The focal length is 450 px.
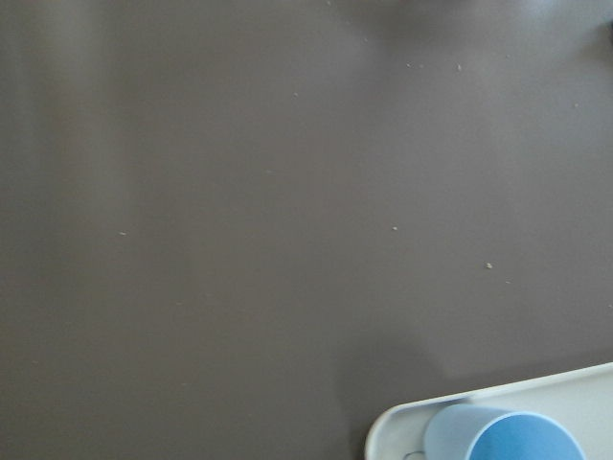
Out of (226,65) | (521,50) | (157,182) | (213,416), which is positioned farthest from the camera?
(521,50)

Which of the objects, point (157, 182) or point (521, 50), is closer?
point (157, 182)

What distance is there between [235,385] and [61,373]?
123 millimetres

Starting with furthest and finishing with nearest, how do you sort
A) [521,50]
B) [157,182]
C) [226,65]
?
[521,50] → [226,65] → [157,182]

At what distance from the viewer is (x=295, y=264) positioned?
1.153 ft

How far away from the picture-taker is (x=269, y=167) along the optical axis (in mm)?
364

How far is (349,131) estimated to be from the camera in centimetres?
38.0

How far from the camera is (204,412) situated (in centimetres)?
32.3

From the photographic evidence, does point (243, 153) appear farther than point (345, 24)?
No

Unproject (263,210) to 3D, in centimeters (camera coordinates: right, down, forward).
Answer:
(-3.5, -1.8, 35.7)

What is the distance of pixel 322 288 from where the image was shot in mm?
350

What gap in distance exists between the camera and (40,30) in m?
0.366

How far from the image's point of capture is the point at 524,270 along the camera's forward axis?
37.5 centimetres

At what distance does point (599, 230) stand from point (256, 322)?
0.308m

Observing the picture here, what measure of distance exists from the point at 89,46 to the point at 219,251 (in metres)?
0.203

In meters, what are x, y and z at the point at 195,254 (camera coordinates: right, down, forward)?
(-0.085, 0.017, 0.343)

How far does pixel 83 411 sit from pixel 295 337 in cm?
15.8

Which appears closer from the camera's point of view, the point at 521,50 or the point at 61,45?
the point at 61,45

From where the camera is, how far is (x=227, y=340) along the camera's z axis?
1.095 feet

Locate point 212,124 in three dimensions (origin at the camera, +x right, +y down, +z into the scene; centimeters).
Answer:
(-7.7, -8.9, 36.4)

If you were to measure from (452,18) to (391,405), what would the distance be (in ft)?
1.146

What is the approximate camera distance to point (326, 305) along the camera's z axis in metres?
0.348

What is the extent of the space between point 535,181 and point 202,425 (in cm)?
34.0
